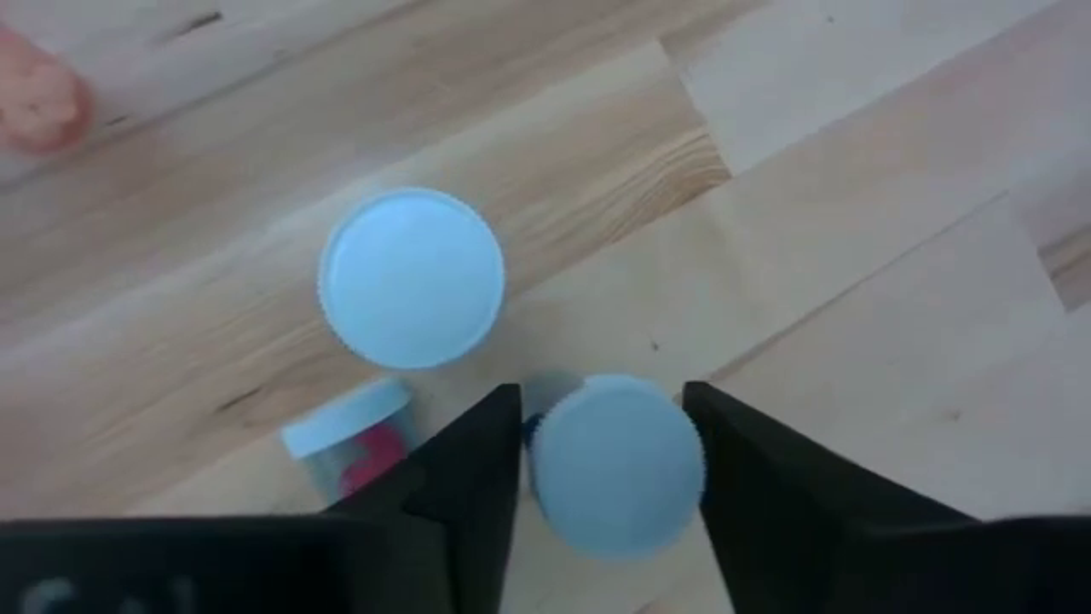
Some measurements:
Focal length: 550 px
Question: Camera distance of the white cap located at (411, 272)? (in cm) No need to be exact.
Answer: Around 8 cm.

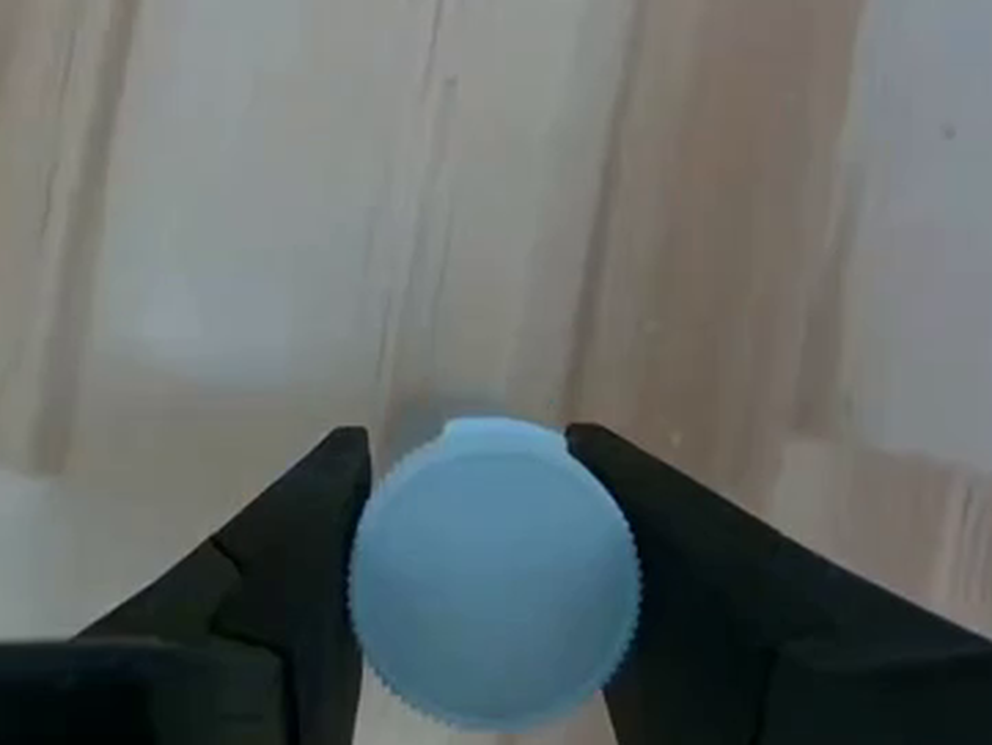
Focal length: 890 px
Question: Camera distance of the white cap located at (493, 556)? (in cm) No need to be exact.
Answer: Around 8 cm.

